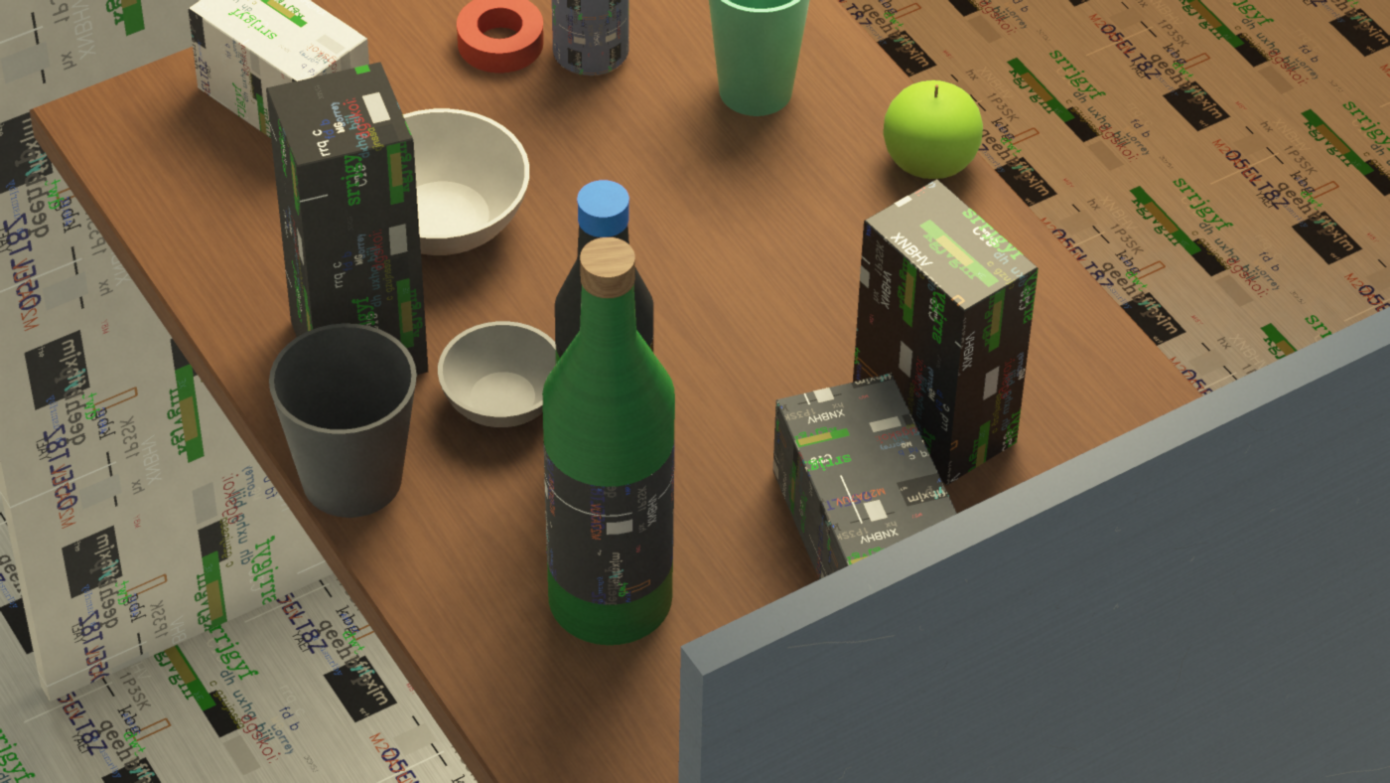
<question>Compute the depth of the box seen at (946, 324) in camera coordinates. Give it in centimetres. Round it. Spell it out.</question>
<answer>Two hundred sixteen centimetres</answer>
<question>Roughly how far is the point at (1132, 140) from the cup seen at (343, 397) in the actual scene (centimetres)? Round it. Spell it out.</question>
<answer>One hundred seventy centimetres</answer>
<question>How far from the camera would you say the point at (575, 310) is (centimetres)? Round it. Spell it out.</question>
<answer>Two hundred fifteen centimetres</answer>
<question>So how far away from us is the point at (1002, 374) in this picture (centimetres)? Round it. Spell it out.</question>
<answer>Two hundred twenty-two centimetres</answer>
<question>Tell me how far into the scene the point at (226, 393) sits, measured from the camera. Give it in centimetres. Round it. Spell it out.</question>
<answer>Two hundred thirty centimetres</answer>
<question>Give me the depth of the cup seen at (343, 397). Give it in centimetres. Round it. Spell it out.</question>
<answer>Two hundred twenty-five centimetres</answer>
